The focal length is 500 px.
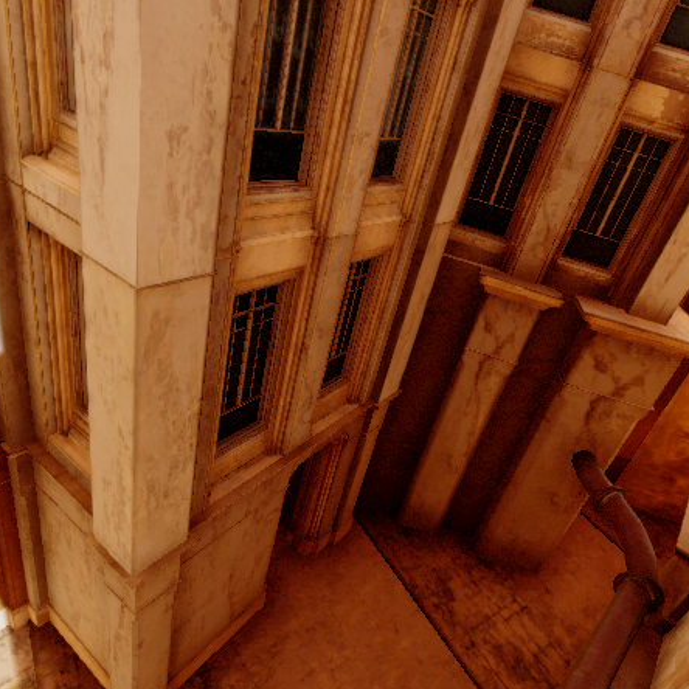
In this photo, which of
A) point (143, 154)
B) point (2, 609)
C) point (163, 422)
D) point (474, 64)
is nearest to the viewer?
point (143, 154)

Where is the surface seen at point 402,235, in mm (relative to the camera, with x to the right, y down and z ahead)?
(1006, -1835, 8299)

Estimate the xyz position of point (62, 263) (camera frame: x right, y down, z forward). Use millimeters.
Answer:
(-3317, -966, 6162)

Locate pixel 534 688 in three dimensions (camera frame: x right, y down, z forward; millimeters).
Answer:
(4153, 7461, 10475)

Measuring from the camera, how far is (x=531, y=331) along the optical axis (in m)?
10.6

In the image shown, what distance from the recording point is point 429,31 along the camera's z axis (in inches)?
270

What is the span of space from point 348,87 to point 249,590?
9134 millimetres

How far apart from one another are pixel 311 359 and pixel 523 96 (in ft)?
20.3

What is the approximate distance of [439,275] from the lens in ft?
34.5

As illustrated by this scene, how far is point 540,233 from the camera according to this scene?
9487 mm

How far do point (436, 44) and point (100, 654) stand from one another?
11199mm

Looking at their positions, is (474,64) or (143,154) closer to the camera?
(143,154)

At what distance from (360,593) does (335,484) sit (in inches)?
109

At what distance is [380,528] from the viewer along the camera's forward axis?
13365mm

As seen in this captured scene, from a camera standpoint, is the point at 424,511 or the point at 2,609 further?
the point at 424,511

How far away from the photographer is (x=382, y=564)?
12418 millimetres

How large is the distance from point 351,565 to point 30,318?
29.8 ft

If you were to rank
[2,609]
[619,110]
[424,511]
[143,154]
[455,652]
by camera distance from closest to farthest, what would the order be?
[143,154]
[619,110]
[2,609]
[455,652]
[424,511]

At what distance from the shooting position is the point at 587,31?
8109mm

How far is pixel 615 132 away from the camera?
8657 mm

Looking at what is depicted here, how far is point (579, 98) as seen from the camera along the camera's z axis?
8373mm

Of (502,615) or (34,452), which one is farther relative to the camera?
(502,615)

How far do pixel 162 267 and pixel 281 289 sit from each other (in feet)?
8.59
